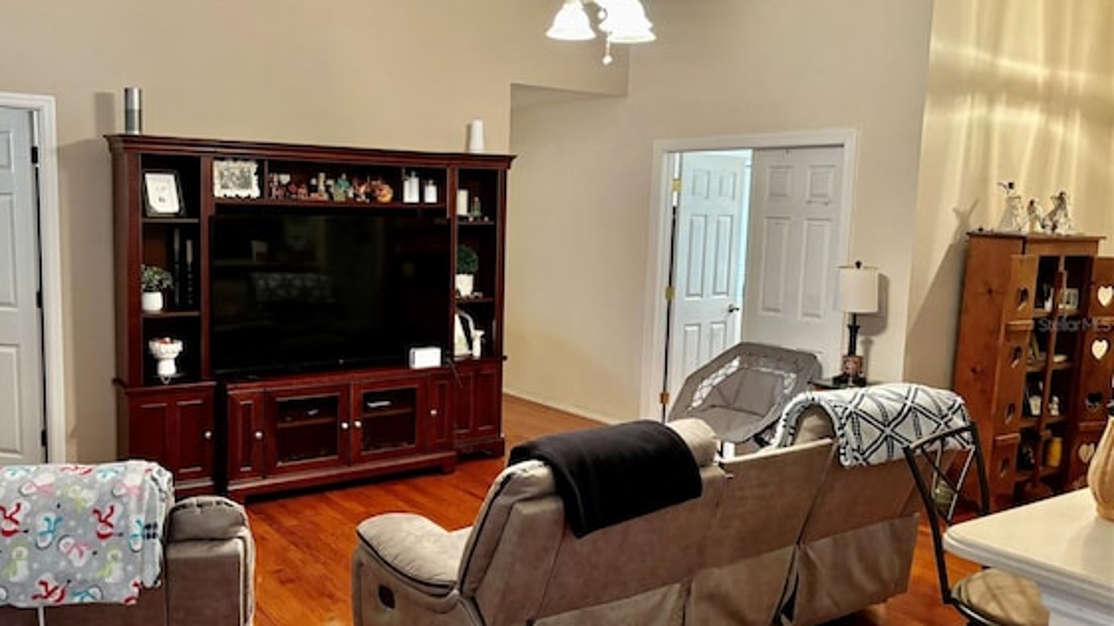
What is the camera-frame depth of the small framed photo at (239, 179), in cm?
487.9
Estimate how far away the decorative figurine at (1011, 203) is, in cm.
526.2
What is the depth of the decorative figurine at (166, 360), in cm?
473.0
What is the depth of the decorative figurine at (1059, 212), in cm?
519.9
